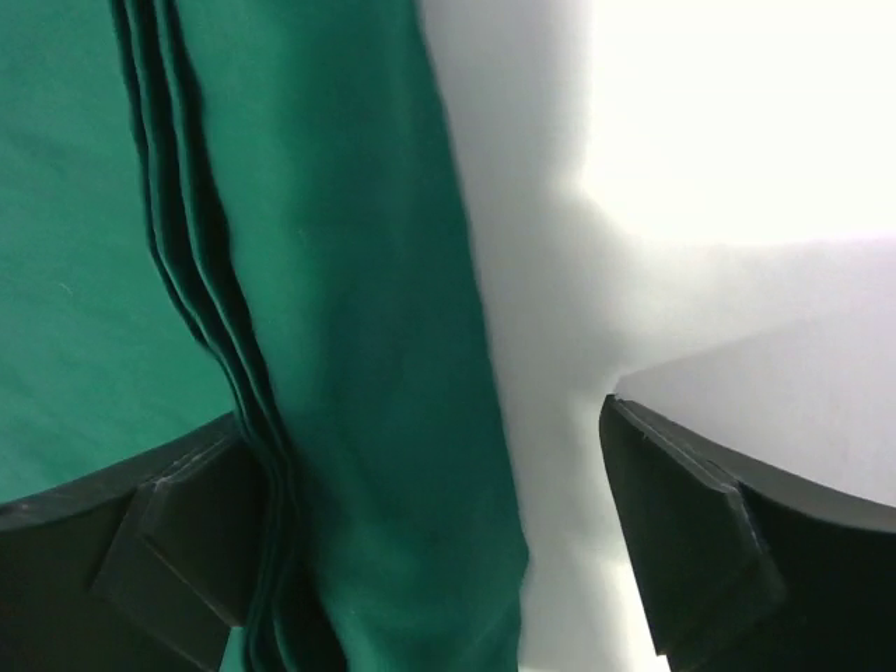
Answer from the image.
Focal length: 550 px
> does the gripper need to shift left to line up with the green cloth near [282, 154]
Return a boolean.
true
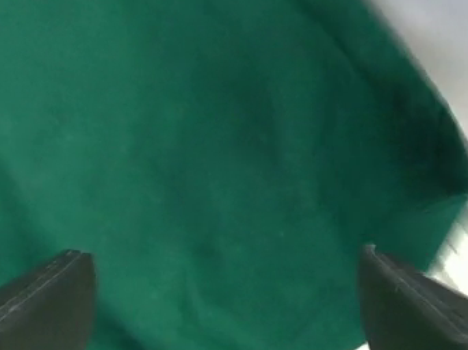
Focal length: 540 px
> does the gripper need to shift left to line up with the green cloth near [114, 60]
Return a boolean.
true
